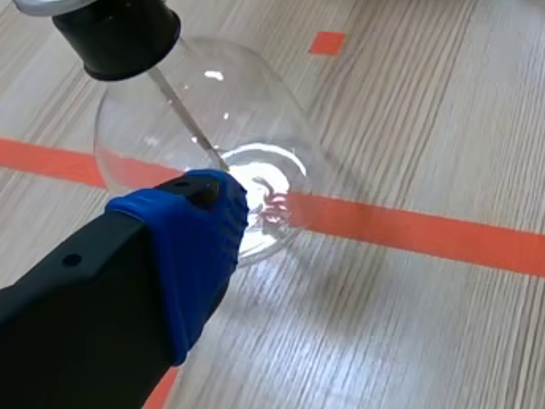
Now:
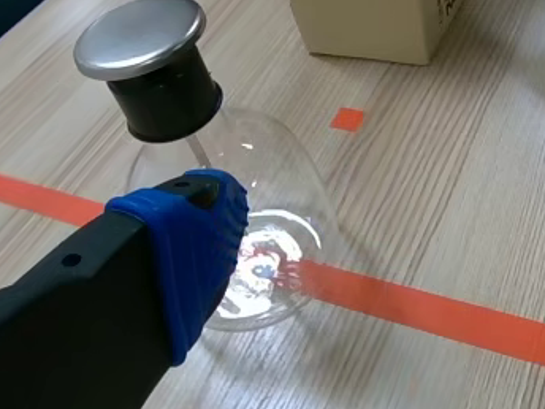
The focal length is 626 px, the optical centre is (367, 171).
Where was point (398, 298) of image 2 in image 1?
[390, 222]
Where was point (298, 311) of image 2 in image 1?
[289, 243]
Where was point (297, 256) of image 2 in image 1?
[283, 188]
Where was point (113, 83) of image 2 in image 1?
[57, 18]
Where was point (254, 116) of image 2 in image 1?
[222, 46]
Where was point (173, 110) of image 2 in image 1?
[128, 43]
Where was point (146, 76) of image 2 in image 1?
[91, 8]
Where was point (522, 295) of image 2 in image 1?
[516, 208]
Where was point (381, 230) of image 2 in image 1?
[368, 154]
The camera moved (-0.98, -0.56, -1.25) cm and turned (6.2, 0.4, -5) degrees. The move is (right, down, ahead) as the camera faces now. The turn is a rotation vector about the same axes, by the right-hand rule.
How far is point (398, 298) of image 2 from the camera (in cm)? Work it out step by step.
Match in image 1: (390, 222)
Lens distortion: small
Corrected for the turn = (390, 222) rotated by (-6.2, -0.4, 5) degrees = (378, 293)
Parallax in x = 378 - 398 = -20 px
Pixels from centre = 378 - 367 = 11 px
Depth = (focal length * move right - pixels from centre * move ahead) / parallax = (626 * (-0.98) - 11 * (-1.25)) / (-20) = (-613.48 - (-13.75)) / (-20) = -599.73 / (-20) = 30.0 cm
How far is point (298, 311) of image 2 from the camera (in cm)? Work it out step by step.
Match in image 1: (289, 243)
Lens distortion: small
Corrected for the turn = (289, 243) rotated by (-6.2, -0.4, 5) degrees = (274, 305)
Parallax in x = 274 - 298 = -24 px
Pixels from centre = 274 - 367 = -93 px
Depth = (focal length * move right - pixels from centre * move ahead) / parallax = (626 * (-0.98) - (-93) * (-1.25)) / (-24) = (-613.48 - 116.25) / (-24) = -729.73 / (-24) = 30.4 cm
